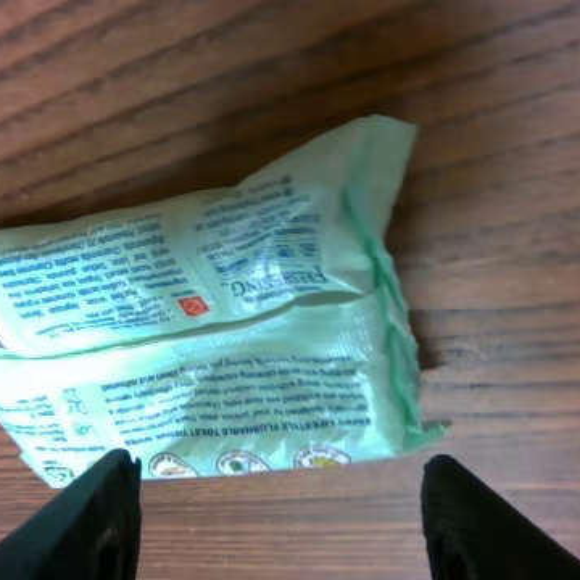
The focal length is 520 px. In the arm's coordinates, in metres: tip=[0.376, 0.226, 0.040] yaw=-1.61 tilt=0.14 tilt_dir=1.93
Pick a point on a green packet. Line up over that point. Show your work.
Green packet: at (176, 329)
Where the gripper would land: (304, 423)
Error right in the image ≈ -0.027 m
Error up in the image ≈ 0.018 m
Image right, in the arm's axes = (cos(yaw), sin(yaw)) = (cos(-1.61), sin(-1.61)) = (-0.039, -0.999)
Image up, in the arm's axes = (-sin(yaw), cos(yaw)) = (0.999, -0.039)
Move = error right · image right + error up · image up = -0.027 · (-0.039, -0.999) + 0.018 · (0.999, -0.039) = (0.019, 0.026) m
Goal = tip + move = (0.376, 0.226) + (0.019, 0.026) = (0.395, 0.252) m
Length of the move = √(0.019² + 0.026²) = 0.032 m
Lined up before moving (within 0.02 m)? 0.032 ≥ 0.02, so no
